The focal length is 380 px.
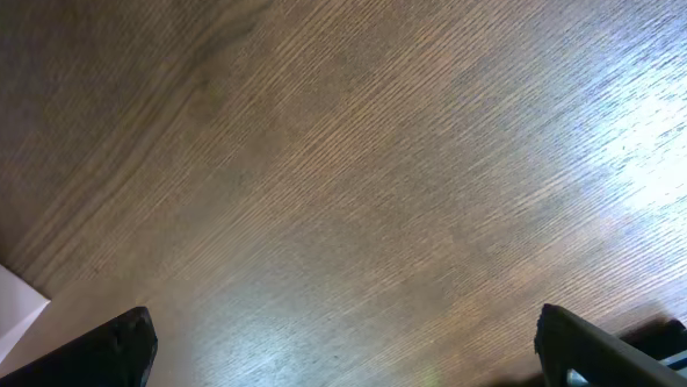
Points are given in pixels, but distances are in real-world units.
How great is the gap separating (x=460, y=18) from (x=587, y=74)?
7.4 cm

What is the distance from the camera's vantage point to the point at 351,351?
0.977 ft

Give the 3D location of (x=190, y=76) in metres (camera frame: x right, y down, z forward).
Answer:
(-0.093, -0.072, 0.227)

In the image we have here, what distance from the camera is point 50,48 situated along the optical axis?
0.232m

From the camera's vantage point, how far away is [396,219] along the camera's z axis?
0.247 m

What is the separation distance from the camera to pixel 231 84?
22.6 centimetres

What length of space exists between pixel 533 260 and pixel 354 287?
12.1 cm

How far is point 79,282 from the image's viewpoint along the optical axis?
310mm

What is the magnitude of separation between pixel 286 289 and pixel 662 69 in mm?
262

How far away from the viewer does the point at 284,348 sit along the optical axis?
0.306 metres

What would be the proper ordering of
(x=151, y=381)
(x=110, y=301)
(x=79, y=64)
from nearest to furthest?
(x=79, y=64), (x=110, y=301), (x=151, y=381)

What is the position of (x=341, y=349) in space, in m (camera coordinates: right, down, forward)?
(-0.002, 0.123, 0.298)

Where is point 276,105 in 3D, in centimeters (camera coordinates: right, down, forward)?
(-4.0, -5.3, 22.7)

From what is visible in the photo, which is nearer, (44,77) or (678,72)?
(678,72)

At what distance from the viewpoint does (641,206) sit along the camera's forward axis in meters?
0.222

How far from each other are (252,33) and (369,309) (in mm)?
202

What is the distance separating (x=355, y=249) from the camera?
0.260m

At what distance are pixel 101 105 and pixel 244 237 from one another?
12.8 cm

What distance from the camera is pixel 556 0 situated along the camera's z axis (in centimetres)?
18.7

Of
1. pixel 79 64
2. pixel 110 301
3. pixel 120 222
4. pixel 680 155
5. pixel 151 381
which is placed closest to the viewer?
pixel 680 155

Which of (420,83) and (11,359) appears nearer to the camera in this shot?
(420,83)

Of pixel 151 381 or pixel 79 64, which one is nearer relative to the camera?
pixel 79 64

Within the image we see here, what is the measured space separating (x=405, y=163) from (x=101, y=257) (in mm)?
250
